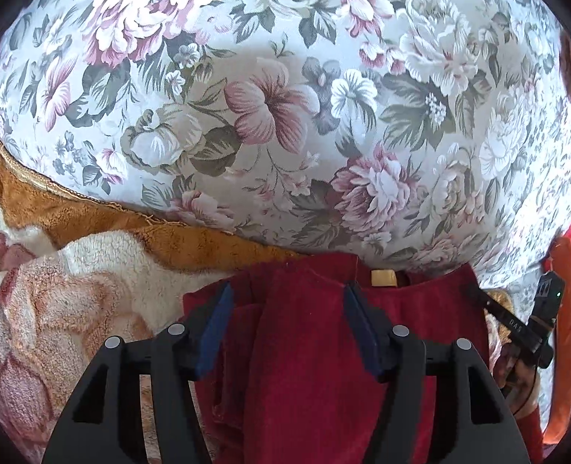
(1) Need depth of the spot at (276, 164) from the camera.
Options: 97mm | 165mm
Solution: 165mm
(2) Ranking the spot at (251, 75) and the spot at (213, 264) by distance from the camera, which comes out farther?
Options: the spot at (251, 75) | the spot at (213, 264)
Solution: the spot at (213, 264)
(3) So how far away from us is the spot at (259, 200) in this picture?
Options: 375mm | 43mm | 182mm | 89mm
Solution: 182mm
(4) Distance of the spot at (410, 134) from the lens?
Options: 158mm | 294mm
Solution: 158mm
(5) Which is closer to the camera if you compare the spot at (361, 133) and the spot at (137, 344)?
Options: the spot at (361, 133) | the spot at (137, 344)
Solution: the spot at (137, 344)
